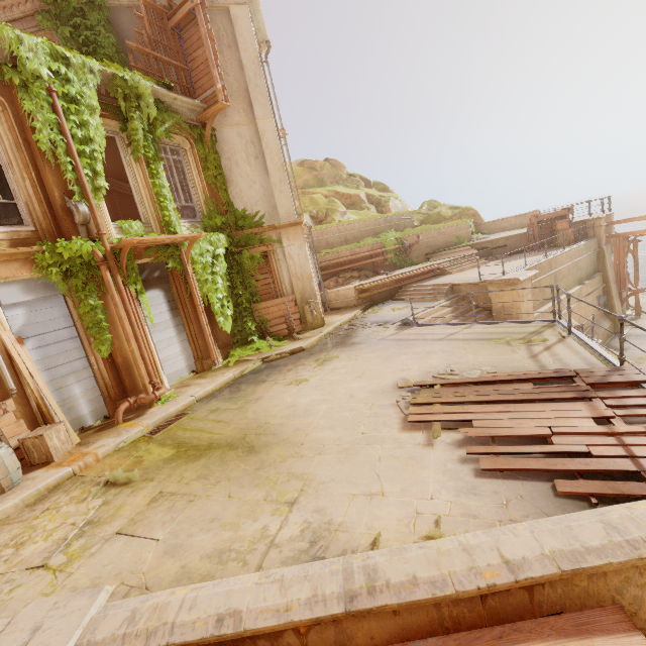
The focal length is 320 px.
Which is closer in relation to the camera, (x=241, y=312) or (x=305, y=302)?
(x=241, y=312)

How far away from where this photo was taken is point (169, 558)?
12.8ft

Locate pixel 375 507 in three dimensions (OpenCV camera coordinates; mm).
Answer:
(652, 2266, 3973)

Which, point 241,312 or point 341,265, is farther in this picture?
point 341,265

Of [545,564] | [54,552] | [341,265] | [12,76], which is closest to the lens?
[545,564]

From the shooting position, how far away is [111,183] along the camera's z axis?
1455 cm

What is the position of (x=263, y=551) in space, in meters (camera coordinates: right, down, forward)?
(-0.68, 2.63, 3.71)

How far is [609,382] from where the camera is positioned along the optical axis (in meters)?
5.26

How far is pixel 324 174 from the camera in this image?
31375 millimetres

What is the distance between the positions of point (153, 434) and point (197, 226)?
24.6 feet

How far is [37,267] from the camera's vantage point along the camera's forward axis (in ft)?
24.4

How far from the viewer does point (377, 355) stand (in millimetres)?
9312

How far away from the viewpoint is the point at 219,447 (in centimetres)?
622

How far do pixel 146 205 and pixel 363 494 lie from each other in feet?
33.6

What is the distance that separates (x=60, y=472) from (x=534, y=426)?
8366 mm

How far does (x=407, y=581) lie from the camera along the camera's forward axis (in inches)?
74.2

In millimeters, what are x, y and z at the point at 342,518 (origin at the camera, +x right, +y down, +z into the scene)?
(239, 2372, 3922)

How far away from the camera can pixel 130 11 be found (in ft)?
35.5

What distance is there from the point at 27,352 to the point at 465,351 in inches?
407

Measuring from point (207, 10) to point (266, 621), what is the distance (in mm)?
16586

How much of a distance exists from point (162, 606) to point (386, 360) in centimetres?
728

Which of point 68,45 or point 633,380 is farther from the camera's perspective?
point 68,45

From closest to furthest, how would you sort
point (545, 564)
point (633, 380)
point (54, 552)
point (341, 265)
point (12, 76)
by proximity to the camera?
point (545, 564) < point (54, 552) < point (633, 380) < point (12, 76) < point (341, 265)
